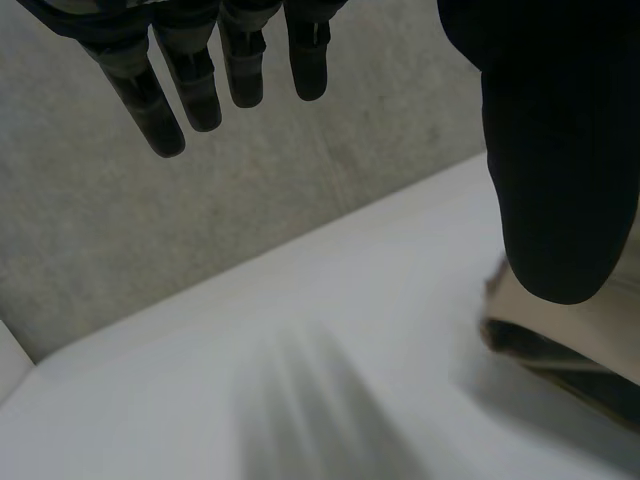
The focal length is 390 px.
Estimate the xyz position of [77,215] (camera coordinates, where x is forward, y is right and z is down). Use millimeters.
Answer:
(603, -377, -43)

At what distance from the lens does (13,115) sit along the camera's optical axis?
1.823ft

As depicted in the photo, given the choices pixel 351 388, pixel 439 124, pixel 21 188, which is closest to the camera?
pixel 351 388

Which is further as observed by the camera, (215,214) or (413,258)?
(215,214)

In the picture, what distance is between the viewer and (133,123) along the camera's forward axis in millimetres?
598

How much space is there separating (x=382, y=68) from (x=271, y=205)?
1.011 ft

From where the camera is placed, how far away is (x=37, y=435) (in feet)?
1.27

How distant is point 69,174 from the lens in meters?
0.59

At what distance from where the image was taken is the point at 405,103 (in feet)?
2.32

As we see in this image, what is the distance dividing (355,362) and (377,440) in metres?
0.08

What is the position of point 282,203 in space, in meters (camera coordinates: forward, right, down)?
(0.685, -0.067, -0.069)

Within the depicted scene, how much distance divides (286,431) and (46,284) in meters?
0.54

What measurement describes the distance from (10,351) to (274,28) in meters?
0.64

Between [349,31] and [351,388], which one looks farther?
[349,31]

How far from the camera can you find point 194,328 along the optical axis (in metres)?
0.49

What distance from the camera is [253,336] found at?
0.41 m

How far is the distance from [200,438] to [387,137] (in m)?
0.58

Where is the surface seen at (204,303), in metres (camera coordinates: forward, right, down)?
(0.559, -0.166, 0.086)

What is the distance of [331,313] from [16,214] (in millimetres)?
515

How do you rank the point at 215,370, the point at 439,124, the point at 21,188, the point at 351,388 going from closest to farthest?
the point at 351,388 → the point at 215,370 → the point at 21,188 → the point at 439,124

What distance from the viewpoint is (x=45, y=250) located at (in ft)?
1.98

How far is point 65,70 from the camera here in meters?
0.56
